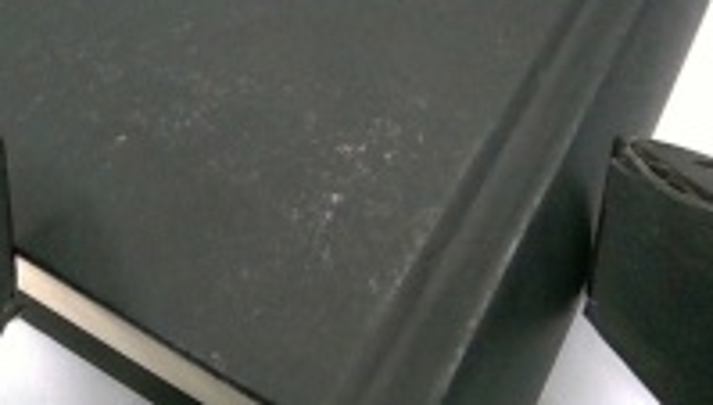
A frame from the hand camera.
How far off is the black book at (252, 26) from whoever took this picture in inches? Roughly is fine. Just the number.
5
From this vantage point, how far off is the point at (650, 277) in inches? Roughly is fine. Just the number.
4
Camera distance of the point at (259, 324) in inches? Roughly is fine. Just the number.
4
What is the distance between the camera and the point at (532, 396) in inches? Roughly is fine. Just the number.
4
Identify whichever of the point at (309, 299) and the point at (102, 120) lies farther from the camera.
point at (102, 120)
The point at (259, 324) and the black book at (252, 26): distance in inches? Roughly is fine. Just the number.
2
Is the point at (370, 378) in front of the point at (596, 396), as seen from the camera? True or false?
true
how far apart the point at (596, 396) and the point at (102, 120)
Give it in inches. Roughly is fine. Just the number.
4
